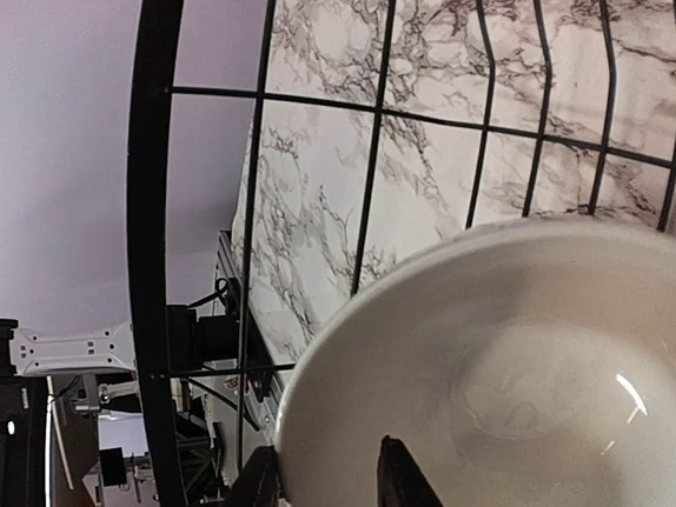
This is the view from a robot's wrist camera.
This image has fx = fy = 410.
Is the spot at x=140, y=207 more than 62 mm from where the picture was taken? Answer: yes
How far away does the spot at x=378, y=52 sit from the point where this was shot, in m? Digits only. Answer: 0.260
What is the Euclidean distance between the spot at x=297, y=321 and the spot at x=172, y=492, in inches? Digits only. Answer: 9.3
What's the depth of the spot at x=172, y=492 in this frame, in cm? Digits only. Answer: 17.1
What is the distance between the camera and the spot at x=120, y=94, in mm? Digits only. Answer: 478
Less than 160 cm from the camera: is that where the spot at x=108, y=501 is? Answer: no
